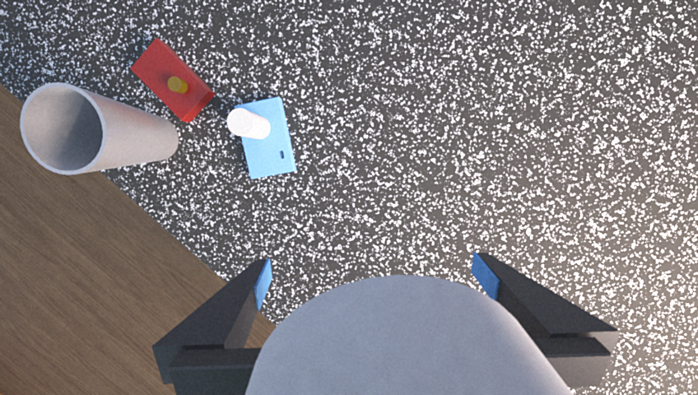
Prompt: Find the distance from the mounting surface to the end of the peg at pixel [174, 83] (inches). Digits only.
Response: 0.4

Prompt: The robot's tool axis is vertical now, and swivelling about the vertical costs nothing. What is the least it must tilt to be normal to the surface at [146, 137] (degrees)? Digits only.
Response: 84

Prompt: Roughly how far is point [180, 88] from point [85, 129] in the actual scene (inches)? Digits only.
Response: 3.5

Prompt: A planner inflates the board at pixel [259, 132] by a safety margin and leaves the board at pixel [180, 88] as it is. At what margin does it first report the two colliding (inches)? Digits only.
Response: 1.1

